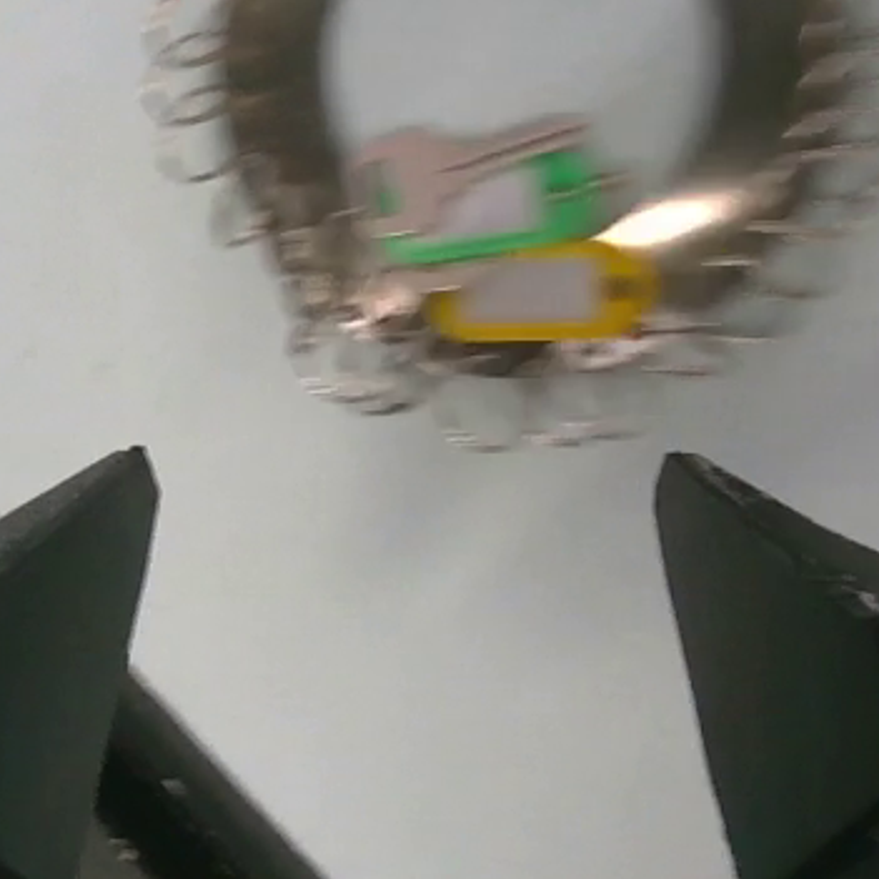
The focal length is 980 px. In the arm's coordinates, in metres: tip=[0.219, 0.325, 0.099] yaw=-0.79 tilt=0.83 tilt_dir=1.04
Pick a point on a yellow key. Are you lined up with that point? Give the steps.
Yellow key: pixel (587, 289)
Where the gripper would land if lowered vertically: (503, 397)
Error right in the image ≈ 0.020 m
Error up in the image ≈ 0.026 m
Image right, in the arm's axes = (cos(yaw), sin(yaw)) = (cos(-0.79), sin(-0.79)) = (0.704, -0.710)
Image up, in the arm's axes = (-sin(yaw), cos(yaw)) = (0.710, 0.704)
Move = error right × image right + error up × image up = 0.020 × (0.704, -0.710) + 0.026 × (0.710, 0.704) = (0.033, 0.004) m
Target = tip + move = (0.219, 0.325) + (0.033, 0.004) = (0.252, 0.329) m
Distance to move = √(0.033² + 0.004²) = 0.033 m
Lined up (within 0.02 m)? 0.033 ≥ 0.02, so no
